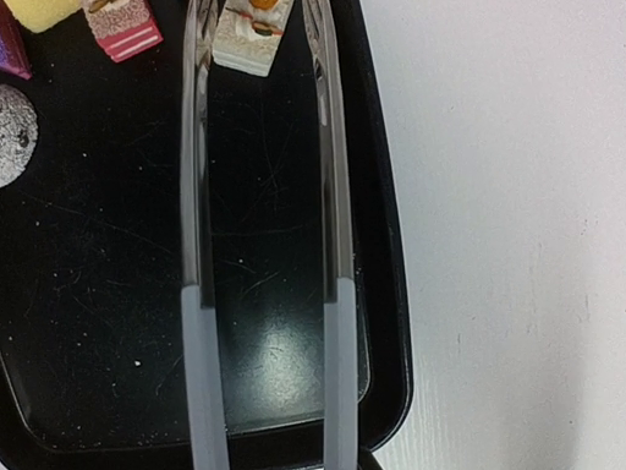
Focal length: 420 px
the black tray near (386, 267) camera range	19.4 cm
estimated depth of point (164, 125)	19.3 cm
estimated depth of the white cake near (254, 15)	15.7 cm
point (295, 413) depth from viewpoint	21.6 cm
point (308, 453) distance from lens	20.2 cm
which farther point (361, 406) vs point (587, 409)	point (587, 409)
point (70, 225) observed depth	18.9 cm
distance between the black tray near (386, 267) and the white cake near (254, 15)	12.6 cm
